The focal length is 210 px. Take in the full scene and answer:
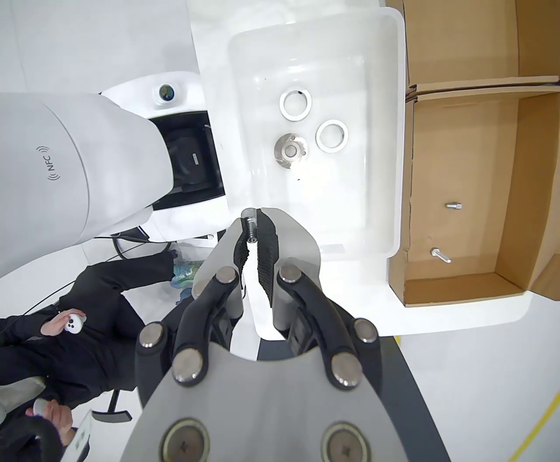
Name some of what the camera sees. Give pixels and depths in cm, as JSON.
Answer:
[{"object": "tray", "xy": [380, 175], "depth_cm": 34.0}, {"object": "hub", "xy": [289, 152], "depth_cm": 33.5}]

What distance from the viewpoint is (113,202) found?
300 mm

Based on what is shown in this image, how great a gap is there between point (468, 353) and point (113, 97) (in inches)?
93.08

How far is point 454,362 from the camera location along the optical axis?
1319mm

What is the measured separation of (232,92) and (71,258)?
177.8 cm

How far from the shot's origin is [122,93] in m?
0.68

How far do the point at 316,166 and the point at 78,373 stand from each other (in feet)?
3.73

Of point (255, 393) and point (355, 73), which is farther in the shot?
point (355, 73)

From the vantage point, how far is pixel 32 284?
1596 millimetres

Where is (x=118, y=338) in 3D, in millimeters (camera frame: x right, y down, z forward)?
(-682, 515, 946)

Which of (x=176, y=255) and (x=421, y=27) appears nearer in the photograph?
(x=421, y=27)

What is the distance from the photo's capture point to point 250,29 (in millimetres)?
297

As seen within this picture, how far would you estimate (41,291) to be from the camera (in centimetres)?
159.9

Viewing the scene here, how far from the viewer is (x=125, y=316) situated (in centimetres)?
95.4

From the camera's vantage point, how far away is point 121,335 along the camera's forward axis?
3.158 ft

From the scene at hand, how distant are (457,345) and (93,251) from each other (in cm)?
250.9

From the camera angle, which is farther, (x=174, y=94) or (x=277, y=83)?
(x=174, y=94)

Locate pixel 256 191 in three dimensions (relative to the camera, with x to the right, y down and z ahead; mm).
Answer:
(-22, -61, 382)
